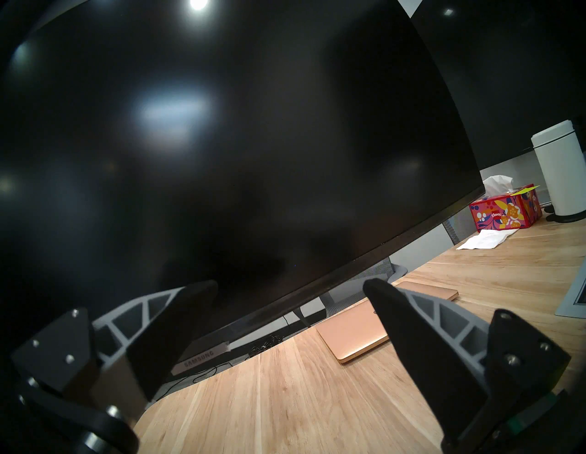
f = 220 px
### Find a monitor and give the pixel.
<223, 158>

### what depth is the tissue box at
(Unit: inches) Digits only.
25.6

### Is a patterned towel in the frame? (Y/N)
N

